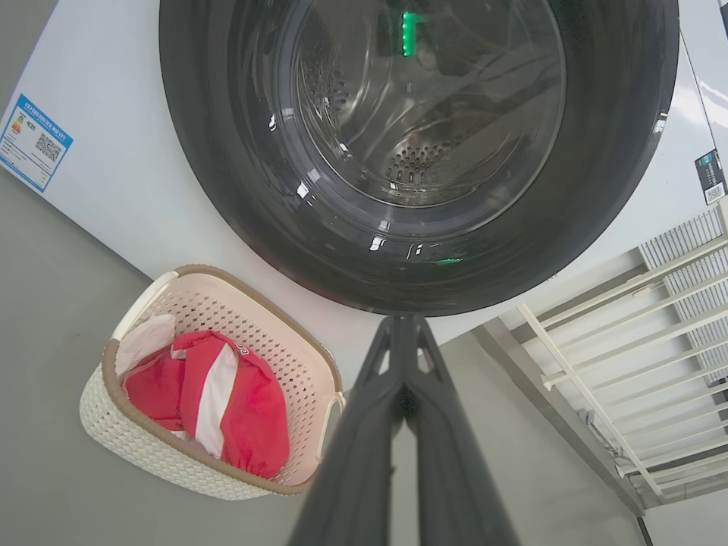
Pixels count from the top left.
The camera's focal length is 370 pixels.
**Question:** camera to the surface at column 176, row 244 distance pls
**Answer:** roughly 53 cm

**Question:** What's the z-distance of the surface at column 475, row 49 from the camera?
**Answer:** roughly 36 cm

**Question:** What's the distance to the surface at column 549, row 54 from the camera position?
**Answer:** roughly 33 cm

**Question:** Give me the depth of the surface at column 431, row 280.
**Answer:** roughly 46 cm

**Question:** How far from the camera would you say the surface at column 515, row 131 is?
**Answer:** roughly 39 cm

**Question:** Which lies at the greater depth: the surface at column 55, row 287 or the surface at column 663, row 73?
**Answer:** the surface at column 55, row 287

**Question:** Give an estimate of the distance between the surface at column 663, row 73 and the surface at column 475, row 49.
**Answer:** roughly 17 cm

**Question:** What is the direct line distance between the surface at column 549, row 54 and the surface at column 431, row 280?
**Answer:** roughly 27 cm

